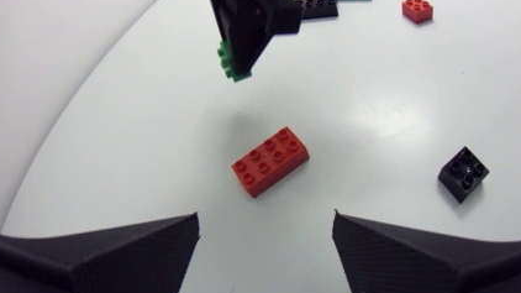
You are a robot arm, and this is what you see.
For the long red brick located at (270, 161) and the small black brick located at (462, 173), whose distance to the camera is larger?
the long red brick
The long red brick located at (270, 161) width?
about 3.7 cm
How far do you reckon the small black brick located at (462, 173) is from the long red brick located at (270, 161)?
about 16.2 cm
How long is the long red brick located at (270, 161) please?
about 6.2 cm
